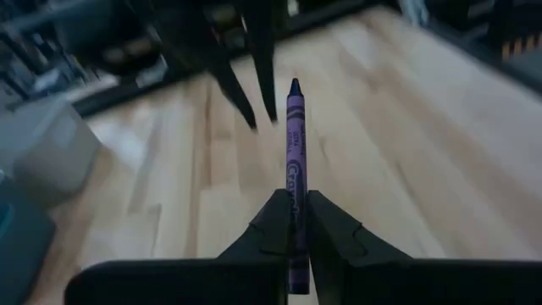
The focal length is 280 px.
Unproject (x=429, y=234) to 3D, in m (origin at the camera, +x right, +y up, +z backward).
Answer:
(0.105, -0.053, -0.183)

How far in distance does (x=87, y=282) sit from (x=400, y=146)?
249 millimetres

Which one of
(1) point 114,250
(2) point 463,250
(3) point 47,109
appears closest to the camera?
(2) point 463,250

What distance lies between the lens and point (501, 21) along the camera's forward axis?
1.594 ft

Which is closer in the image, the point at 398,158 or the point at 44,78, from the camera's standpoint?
the point at 398,158

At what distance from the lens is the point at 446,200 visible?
19.5 centimetres

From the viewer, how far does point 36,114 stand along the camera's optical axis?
0.391 m

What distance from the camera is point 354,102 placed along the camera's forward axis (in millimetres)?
303

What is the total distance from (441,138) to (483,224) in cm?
8.2

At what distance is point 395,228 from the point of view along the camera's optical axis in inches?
7.61

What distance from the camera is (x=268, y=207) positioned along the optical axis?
88 millimetres

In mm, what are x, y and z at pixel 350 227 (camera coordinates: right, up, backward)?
(21, -20, -74)

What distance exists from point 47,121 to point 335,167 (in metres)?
0.349

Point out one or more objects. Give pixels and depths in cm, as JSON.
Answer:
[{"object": "purple crayon", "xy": [295, 152], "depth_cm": 10.8}]

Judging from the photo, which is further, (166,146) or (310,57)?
(310,57)

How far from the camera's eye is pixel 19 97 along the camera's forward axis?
344.4 cm

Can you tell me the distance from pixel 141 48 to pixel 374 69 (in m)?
0.265

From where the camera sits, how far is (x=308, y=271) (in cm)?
9.1
